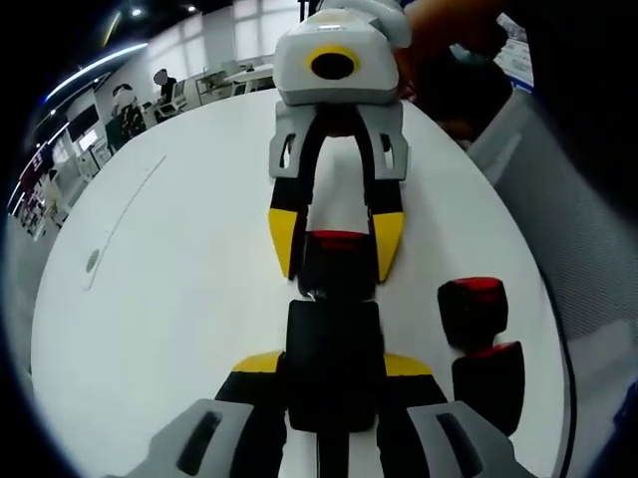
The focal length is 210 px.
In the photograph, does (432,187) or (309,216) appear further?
(432,187)

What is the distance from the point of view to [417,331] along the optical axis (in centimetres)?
14.6

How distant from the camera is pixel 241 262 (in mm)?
177

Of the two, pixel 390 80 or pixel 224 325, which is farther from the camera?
pixel 224 325

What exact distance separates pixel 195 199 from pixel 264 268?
150 mm

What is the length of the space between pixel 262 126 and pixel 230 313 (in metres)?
0.350

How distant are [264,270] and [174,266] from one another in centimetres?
10.1

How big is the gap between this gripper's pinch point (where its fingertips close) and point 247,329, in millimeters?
71

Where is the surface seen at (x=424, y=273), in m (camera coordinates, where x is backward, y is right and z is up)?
(-0.173, 0.083, -0.015)

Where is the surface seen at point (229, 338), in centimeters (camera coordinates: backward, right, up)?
(-14.1, -7.5, -6.2)

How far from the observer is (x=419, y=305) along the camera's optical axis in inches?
6.20

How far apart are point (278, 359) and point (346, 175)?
0.705 feet

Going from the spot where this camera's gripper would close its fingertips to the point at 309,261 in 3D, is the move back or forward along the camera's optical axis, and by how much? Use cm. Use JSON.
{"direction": "forward", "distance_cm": 3.3}

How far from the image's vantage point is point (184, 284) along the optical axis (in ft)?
0.534

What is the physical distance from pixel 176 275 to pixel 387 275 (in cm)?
19.6

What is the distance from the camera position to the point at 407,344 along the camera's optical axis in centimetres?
14.1

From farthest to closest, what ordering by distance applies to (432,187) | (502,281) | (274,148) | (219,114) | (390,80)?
(219,114)
(432,187)
(502,281)
(274,148)
(390,80)

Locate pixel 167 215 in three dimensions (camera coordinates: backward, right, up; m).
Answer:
(-0.212, -0.207, 0.052)

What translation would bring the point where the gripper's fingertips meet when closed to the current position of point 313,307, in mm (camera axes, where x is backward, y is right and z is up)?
(-5, -12, 29)

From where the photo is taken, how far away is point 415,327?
14.8 cm

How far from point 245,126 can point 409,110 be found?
0.396m

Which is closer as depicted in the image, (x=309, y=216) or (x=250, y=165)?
(x=309, y=216)

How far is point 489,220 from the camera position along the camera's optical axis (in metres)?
0.213

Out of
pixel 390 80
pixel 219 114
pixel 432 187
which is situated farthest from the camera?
pixel 219 114

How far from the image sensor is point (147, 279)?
16.3 centimetres

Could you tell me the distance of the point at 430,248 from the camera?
0.615 feet

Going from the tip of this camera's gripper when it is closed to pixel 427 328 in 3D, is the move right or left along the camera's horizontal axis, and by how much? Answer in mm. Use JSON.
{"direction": "right", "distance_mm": 73}
